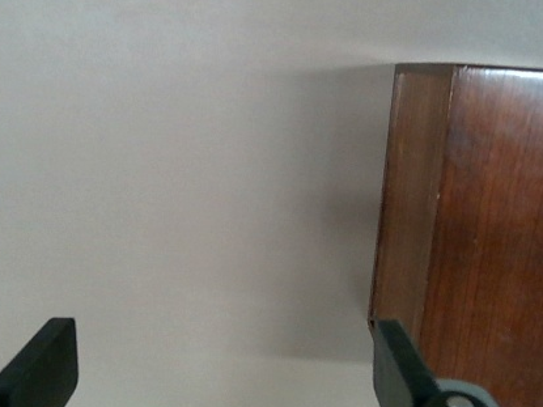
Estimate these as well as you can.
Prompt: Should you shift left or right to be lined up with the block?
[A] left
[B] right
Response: B

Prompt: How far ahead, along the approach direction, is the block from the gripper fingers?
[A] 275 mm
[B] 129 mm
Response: A

